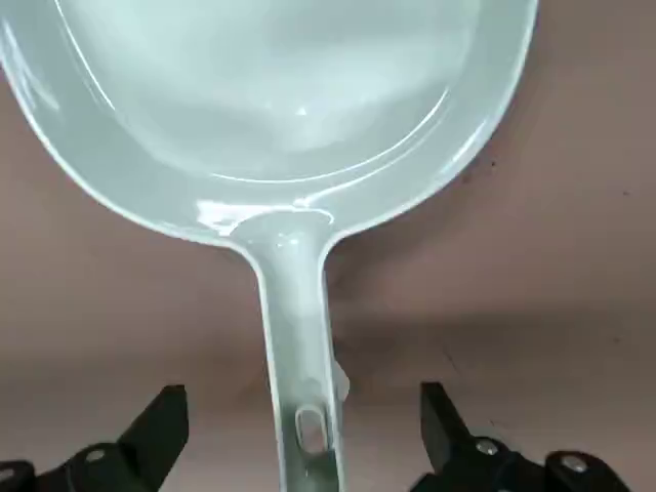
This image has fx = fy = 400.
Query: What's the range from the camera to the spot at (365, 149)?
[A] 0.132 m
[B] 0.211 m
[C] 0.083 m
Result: B
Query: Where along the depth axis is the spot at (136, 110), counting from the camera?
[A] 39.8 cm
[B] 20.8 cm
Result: B
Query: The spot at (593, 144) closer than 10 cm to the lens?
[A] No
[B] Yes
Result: A
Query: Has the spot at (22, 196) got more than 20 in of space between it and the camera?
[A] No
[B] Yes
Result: A
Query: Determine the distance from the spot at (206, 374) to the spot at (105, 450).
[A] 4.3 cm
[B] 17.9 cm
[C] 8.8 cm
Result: B
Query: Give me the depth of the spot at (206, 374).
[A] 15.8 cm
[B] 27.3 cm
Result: B
